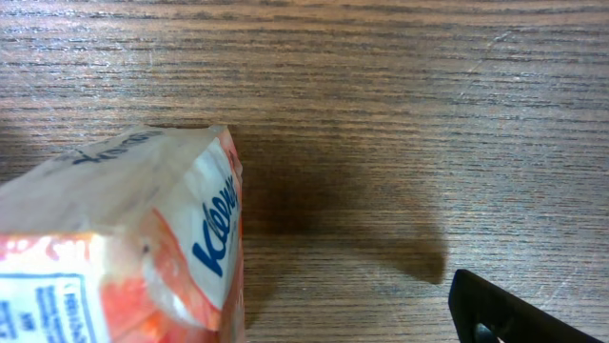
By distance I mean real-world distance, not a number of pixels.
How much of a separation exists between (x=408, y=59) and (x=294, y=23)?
29 millimetres

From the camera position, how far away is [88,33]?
0.235 feet

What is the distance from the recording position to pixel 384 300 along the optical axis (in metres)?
0.10

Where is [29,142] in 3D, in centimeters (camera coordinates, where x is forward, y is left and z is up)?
(8.0, 7.1, 0.7)

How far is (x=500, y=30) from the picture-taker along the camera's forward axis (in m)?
0.07

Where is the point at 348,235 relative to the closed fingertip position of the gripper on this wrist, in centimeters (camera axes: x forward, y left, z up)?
(-0.1, -1.4, 1.5)

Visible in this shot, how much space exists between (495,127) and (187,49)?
0.270ft

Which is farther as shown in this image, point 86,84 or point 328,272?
point 328,272

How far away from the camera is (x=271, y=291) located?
0.327ft

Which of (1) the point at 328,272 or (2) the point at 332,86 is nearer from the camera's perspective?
(2) the point at 332,86

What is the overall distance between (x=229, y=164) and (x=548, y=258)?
0.345ft

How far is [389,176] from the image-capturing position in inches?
3.43

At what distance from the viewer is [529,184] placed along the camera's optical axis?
90mm

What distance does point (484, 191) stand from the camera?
0.295 ft

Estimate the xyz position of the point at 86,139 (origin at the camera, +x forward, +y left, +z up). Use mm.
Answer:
(81, 57, 8)

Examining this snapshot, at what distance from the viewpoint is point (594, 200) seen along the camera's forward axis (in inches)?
3.63

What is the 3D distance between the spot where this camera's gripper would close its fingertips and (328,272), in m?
0.01

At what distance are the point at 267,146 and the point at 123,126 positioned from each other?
0.04 m

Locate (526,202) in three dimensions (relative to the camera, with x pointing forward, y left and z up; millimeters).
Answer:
(92, -67, -9)

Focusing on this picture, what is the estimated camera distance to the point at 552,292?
0.10 metres

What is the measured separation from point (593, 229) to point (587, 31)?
0.197 ft

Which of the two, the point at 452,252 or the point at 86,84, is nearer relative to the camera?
the point at 86,84

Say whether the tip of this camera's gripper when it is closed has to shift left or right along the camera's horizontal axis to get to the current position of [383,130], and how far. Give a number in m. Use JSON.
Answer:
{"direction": "right", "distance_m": 0.022}

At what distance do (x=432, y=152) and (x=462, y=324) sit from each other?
0.05 metres
